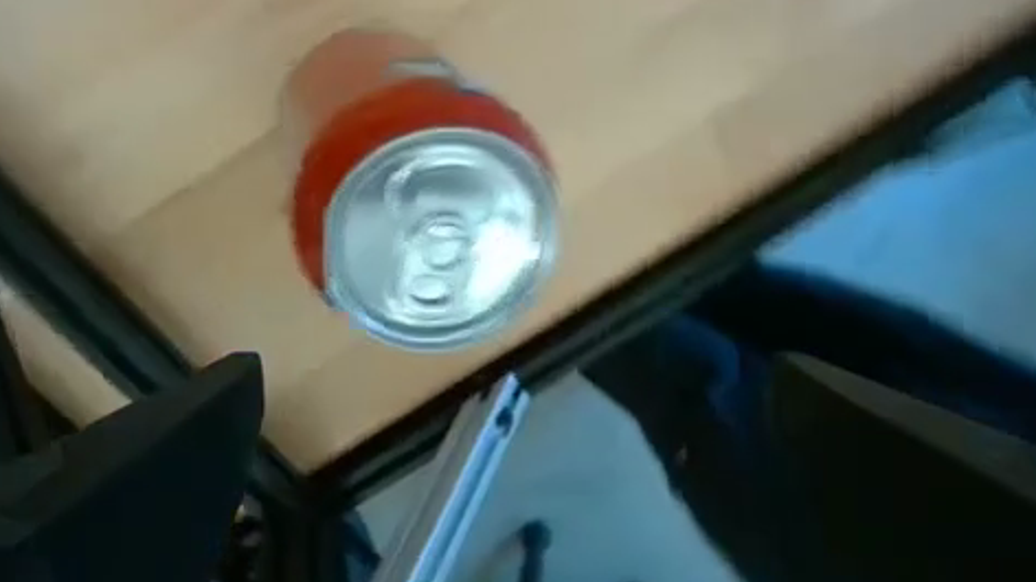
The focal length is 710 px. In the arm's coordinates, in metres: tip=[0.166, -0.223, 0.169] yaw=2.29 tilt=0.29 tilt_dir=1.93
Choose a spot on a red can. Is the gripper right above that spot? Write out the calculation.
Red can: pixel (420, 216)
Spot straight below the gripper: (421, 237)
Gap right in the picture ≈ -0.001 m
Gap up in the picture ≈ 0.005 m
Picture right, in the arm's axes = (cos(yaw), sin(yaw)) = (cos(2.29), sin(2.29)) = (-0.659, 0.752)
Picture up, in the arm's axes = (-sin(yaw), cos(yaw)) = (-0.752, -0.659)
Move = gap right * picture right + gap up * picture up = -0.001 * (-0.659, 0.752) + 0.005 * (-0.752, -0.659) = (-0.003, -0.004) m
Goal = tip + move = (0.166, -0.223) + (-0.003, -0.004) = (0.163, -0.227) m
Distance to move = sqrt((-0.003)^2 + (-0.004)^2) = 0.005 m
Lined up (within 0.02 m)? 0.005 < 0.02, so yes
